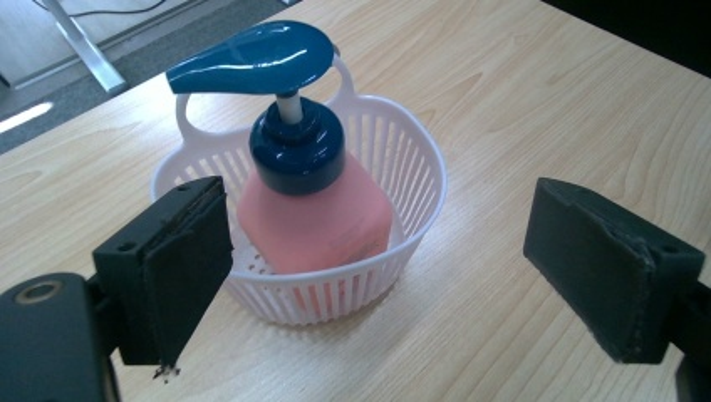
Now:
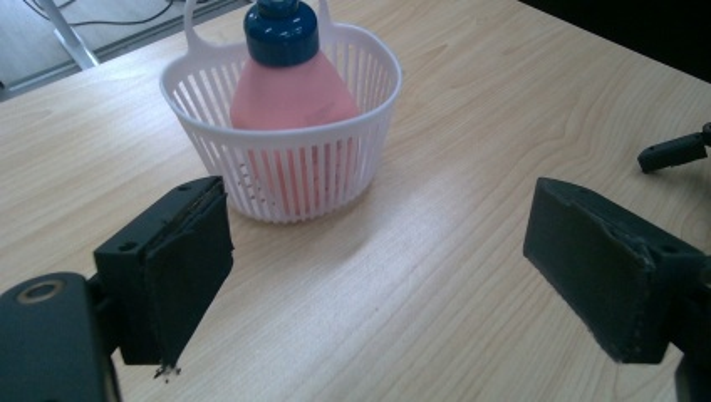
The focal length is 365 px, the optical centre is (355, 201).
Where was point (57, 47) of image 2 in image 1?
[61, 42]
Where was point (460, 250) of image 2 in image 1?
[507, 355]
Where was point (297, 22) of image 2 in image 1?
[321, 141]
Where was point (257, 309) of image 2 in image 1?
out of view
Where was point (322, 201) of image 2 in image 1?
[348, 307]
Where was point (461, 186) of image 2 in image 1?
[506, 267]
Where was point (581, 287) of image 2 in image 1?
on the gripper
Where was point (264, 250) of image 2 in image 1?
[281, 357]
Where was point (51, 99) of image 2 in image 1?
[40, 156]
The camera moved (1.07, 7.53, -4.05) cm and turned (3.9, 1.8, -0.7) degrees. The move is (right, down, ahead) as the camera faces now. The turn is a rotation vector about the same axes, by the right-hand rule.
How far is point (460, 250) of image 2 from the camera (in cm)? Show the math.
Same point in image 1: (507, 355)
Lens distortion: small
With the camera's turn undone = (507, 355) rotated by (-3.9, -1.8, 0.7) degrees = (496, 385)
Shift in y = 385 − 250 = 135 px
Pixels from centre = 385 − 201 = 184 px
Depth = (focal length × move down − pixels from centre × move ahead) ÷ shift = (365 × 7.53 − 184 × (-4.05)) ÷ 135 = (2748.45 − (-745.2)) ÷ 135 = 3493.65 ÷ 135 = 25.9 cm
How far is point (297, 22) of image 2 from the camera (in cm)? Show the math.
Same point in image 1: (321, 141)
Lens distortion: small
With the camera's turn undone = (321, 141) rotated by (-3.9, -1.8, 0.7) degrees = (310, 166)
Shift in y = 166 − 22 = 144 px
Pixels from centre = 166 − 201 = -35 px
Depth = (focal length × move down − pixels from centre × move ahead) ÷ shift = (365 × 7.53 − (-35) × (-4.05)) ÷ 144 = (2748.45 − 141.75) ÷ 144 = 2606.7 ÷ 144 = 18.1 cm
